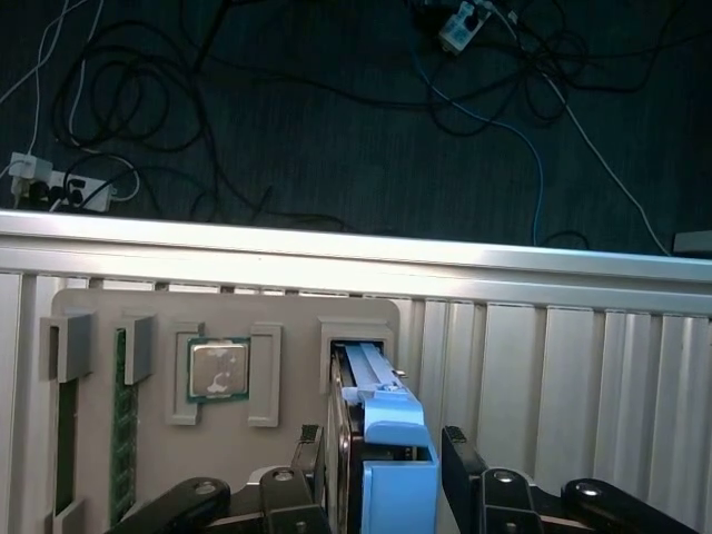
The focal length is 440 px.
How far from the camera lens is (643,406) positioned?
0.286 m

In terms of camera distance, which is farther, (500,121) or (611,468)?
(500,121)

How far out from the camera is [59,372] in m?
0.236

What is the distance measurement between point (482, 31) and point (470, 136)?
0.868 ft

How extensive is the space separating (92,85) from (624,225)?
139.1 centimetres

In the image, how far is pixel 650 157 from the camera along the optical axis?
1.133 meters

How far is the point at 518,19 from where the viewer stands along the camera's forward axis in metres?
1.099

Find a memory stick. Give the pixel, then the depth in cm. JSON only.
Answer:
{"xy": [126, 412], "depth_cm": 24.6}

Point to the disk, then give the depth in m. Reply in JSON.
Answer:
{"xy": [375, 384], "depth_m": 0.153}

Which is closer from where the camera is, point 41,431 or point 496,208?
point 41,431

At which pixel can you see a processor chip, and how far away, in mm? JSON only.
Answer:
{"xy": [218, 371], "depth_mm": 254}

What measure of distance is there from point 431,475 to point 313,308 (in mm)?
160

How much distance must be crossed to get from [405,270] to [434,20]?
1029mm

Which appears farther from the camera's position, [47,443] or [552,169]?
[552,169]

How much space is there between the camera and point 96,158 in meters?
1.071

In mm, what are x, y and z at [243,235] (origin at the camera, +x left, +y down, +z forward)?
(70, -23, 271)

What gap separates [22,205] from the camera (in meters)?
1.037

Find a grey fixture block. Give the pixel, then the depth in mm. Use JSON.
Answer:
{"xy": [223, 317], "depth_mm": 262}

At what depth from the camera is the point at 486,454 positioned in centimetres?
28.1

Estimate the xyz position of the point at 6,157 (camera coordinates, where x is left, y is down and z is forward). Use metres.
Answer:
(0.854, -0.282, 1.061)

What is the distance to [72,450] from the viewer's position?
25.7cm
